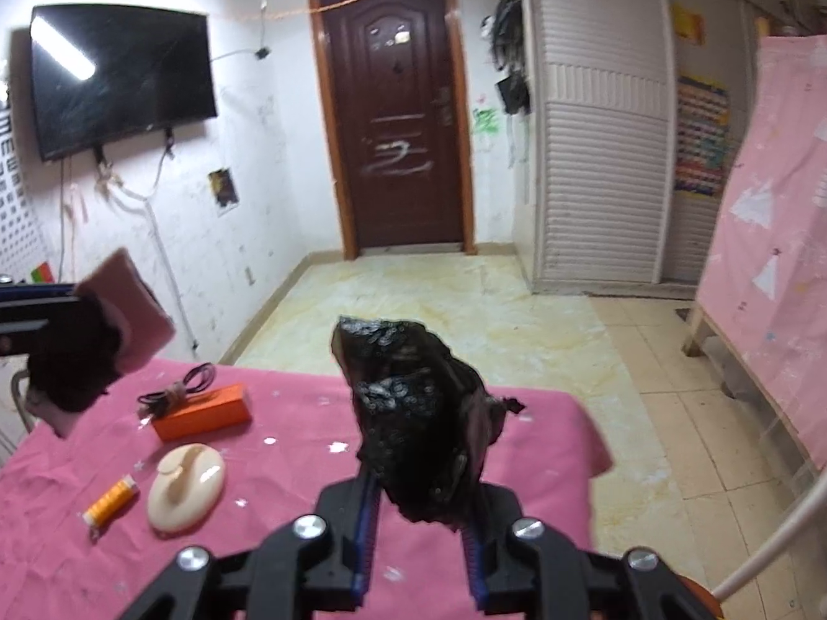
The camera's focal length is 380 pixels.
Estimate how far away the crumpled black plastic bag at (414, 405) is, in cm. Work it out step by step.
True size ≈ 3.8 cm
Opposite edges: (365, 468), (455, 356)
Size in pixels = √((455 − 365)² + (468 − 356)²) = 144 px
Distance from the camera = focal length × true size ÷ size in pixels = 380 × 3.8 ÷ 144 = 10.0 cm
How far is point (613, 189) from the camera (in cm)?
156.0
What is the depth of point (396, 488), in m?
0.092
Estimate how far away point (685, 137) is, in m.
1.329
